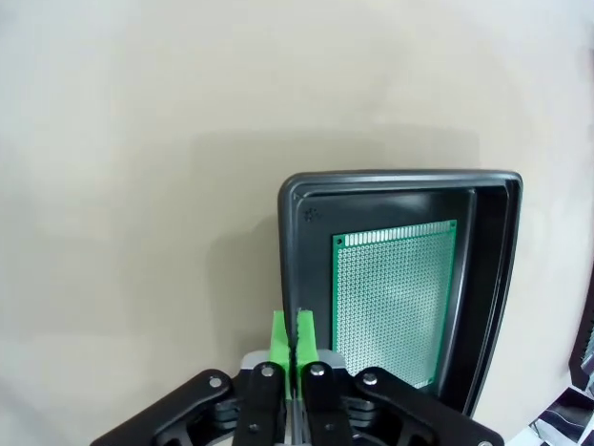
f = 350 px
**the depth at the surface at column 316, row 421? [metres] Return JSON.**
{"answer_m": 0.088}

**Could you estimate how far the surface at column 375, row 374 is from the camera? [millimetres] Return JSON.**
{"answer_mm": 109}

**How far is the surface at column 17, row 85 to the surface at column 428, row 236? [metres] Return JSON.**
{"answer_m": 0.225}

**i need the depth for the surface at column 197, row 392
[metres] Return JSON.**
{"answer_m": 0.100}

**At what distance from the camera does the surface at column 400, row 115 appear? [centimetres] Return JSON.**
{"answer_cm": 17.9}

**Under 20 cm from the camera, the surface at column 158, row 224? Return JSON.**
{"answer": true}

